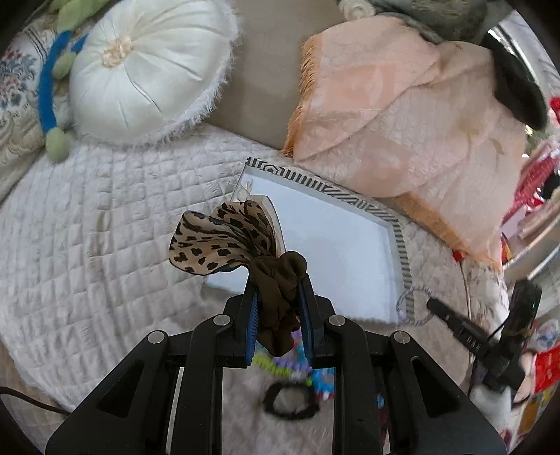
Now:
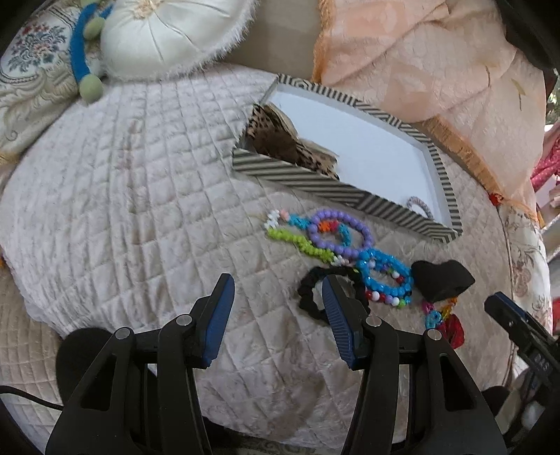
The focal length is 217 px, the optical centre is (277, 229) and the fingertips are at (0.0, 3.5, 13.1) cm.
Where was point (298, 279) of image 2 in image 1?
[264, 391]
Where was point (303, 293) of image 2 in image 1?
[267, 404]
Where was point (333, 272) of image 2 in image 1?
[290, 386]
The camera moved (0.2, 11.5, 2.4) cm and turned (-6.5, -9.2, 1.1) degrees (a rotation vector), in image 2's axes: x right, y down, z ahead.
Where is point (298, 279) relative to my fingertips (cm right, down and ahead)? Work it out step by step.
Match in image 1: (264, 391)
Lens distortion: too large to triangulate
Estimated depth ≈ 19.2 cm
Right of the camera ≈ 2.0 cm
Down from the camera ≈ 4.5 cm
From the fingertips = (right, down, depth) - fingertips = (2.0, 4.5, 19.2) - (0.0, 3.5, 13.1) = (2.0, 1.0, 6.1) cm
Between the fingers? no
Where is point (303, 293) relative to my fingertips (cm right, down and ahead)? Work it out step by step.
Match in image 1: (267, 404)
Lens distortion: too large to triangulate
Estimated depth ≈ 17.4 cm
Right of the camera ≈ 2.2 cm
Down from the camera ≈ 5.3 cm
From the fingertips = (right, down, depth) - fingertips = (2.2, 5.3, 17.4) - (0.0, 3.5, 13.1) = (2.2, 1.8, 4.3) cm
Between the fingers? no
